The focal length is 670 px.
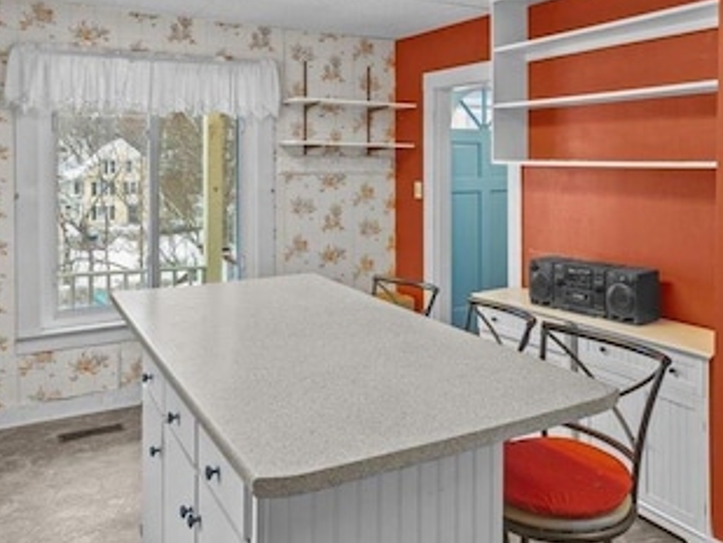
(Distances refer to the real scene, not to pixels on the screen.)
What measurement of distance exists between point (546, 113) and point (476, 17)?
0.87 meters

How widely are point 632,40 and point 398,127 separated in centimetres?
212

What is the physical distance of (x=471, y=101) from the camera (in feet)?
17.2

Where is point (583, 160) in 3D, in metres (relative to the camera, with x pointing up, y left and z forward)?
(0.58, -1.15, 3.34)

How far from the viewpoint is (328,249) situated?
189 inches

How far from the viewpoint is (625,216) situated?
3247 mm

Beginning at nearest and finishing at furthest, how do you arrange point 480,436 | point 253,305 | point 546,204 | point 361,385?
1. point 480,436
2. point 361,385
3. point 253,305
4. point 546,204

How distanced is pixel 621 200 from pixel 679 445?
1170 mm

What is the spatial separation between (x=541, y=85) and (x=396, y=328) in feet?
7.11

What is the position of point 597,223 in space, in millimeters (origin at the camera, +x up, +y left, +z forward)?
(260, -1226, 3406)

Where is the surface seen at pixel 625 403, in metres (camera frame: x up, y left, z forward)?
(-0.54, -1.13, 2.89)

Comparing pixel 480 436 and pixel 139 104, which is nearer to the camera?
pixel 480 436

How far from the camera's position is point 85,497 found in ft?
10.6

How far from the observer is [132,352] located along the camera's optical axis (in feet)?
14.0

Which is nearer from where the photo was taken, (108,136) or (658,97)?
(658,97)

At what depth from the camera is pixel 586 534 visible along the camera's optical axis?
1.67 meters

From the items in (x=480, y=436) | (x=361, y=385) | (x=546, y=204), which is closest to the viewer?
(x=480, y=436)

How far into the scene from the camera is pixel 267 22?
4.21m

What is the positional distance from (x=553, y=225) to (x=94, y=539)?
2640mm

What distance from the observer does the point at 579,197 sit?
3497mm

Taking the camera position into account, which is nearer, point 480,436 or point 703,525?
point 480,436

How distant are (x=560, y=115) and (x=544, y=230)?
65cm

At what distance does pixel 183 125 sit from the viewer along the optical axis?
4346 mm
